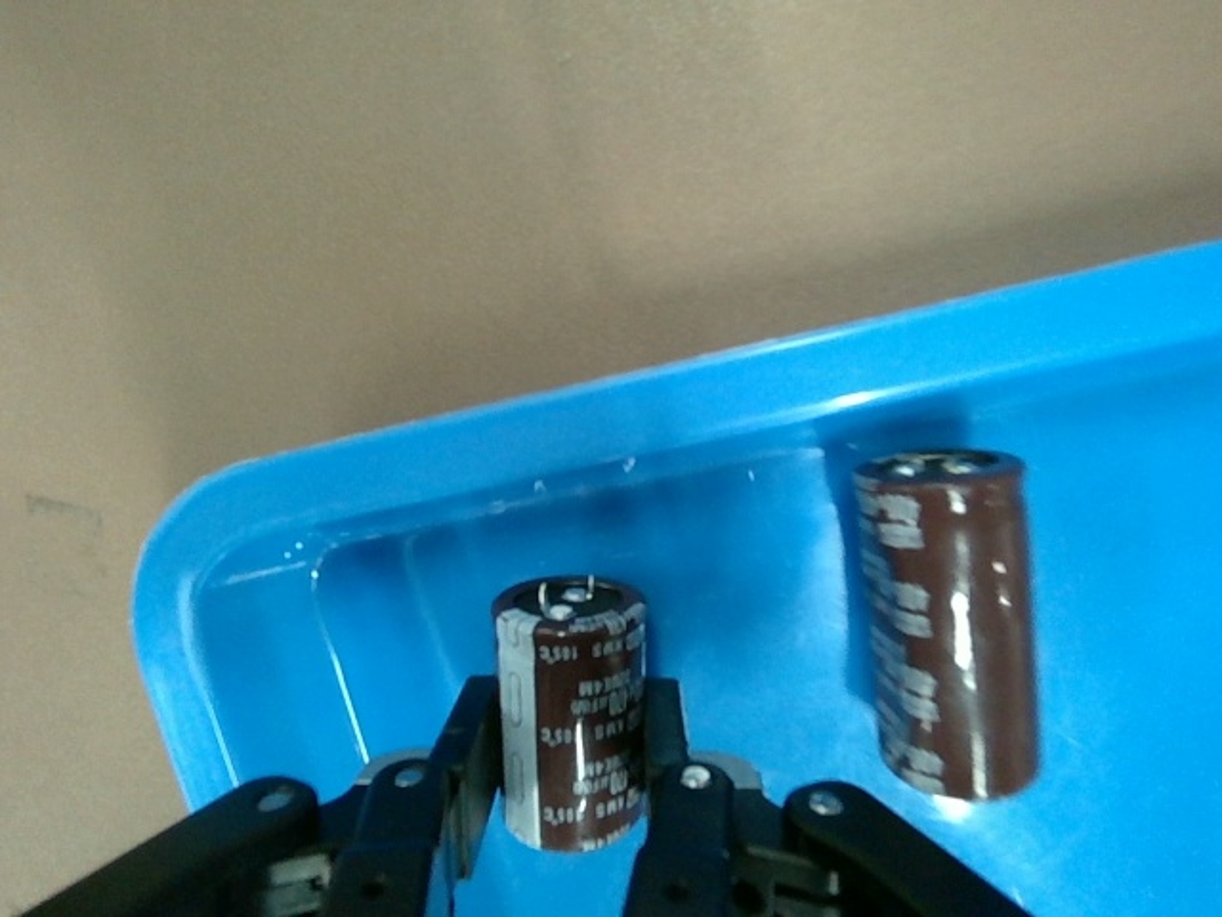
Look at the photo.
Is there more horizontal room between the brown capacitor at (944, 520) and the right edge of the photo than between it and the left edge? no
Moving the brown capacitor the least distance sideways to touch a side border, which border, right or left, would it touch? right
